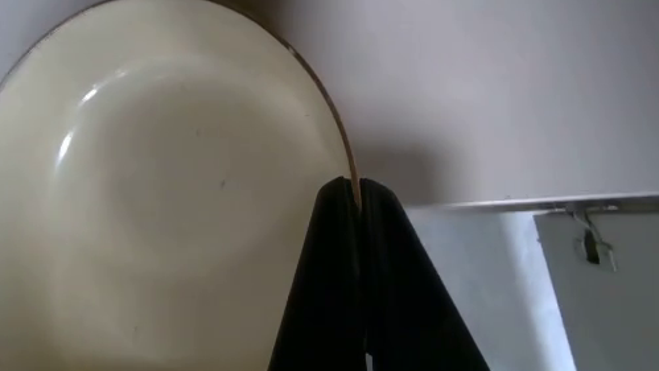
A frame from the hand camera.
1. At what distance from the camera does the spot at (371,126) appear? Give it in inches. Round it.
7 in
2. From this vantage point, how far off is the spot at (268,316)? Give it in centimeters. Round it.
16 cm
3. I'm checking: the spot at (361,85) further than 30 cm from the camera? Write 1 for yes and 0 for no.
0
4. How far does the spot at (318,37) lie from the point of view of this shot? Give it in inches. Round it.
8 in
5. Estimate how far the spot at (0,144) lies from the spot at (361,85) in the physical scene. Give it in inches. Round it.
6 in
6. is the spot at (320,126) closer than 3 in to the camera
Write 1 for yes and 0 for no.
0
